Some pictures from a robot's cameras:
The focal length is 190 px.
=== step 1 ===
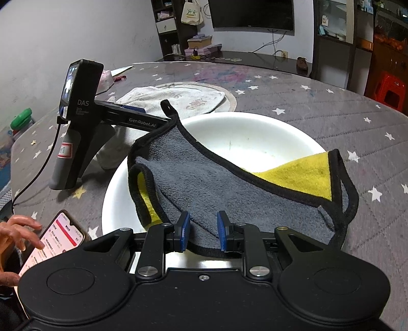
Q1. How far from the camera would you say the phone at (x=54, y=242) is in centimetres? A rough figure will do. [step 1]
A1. 17 cm

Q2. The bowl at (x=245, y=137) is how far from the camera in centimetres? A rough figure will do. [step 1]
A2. 24 cm

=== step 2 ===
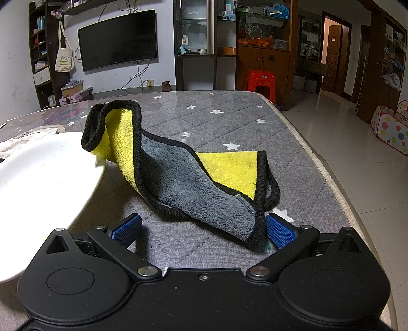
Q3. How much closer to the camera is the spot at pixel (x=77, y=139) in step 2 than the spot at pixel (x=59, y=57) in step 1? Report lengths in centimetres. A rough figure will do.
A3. 104 cm

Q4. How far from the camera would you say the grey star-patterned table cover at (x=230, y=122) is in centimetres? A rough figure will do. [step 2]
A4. 33 cm

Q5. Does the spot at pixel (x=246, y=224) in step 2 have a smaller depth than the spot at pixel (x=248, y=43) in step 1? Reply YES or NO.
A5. YES

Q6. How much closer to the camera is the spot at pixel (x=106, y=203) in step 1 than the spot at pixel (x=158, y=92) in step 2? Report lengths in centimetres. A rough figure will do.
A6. 34 cm

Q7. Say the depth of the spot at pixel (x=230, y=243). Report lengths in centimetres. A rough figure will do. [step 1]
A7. 9 cm

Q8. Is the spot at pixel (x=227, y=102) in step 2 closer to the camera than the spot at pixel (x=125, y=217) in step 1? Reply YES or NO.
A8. NO

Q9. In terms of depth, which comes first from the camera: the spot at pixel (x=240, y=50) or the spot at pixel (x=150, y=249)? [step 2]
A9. The spot at pixel (x=150, y=249)

